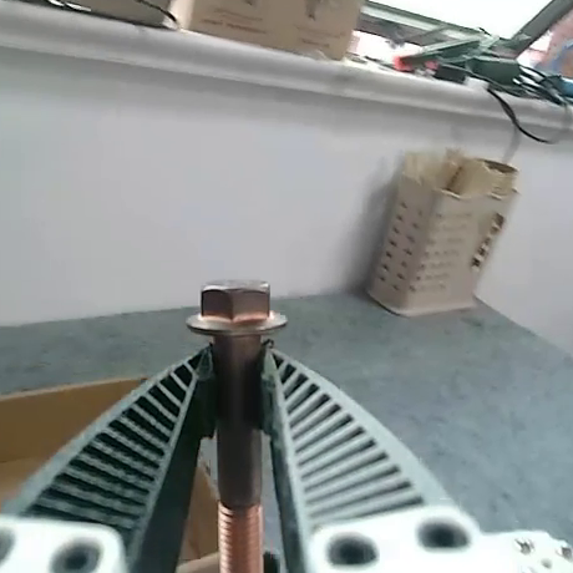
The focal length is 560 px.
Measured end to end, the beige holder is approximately 19.6 centimeters.
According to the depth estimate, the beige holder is 64.1 centimeters from the camera.
